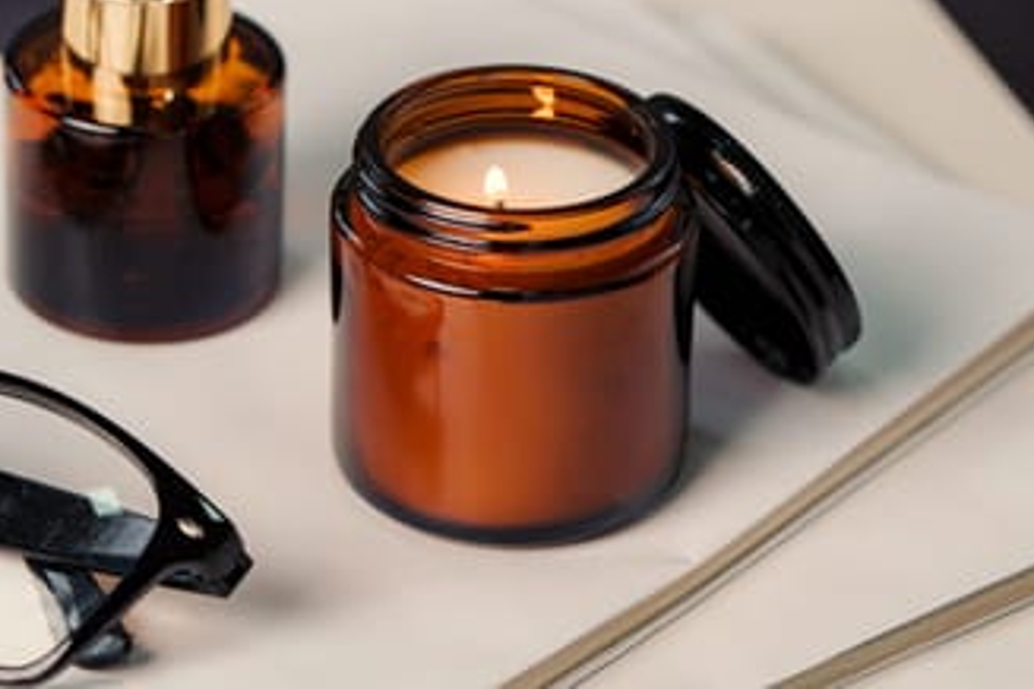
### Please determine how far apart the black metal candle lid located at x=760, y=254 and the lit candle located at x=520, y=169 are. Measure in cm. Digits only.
5.1

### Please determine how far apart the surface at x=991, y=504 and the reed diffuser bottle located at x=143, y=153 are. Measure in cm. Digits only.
18.5

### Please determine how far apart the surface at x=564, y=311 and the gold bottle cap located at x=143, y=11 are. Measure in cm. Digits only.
11.2

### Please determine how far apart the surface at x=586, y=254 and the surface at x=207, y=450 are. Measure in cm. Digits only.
9.8

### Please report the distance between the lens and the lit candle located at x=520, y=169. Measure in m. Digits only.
0.910

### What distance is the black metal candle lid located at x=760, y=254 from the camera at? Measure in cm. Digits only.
91.0

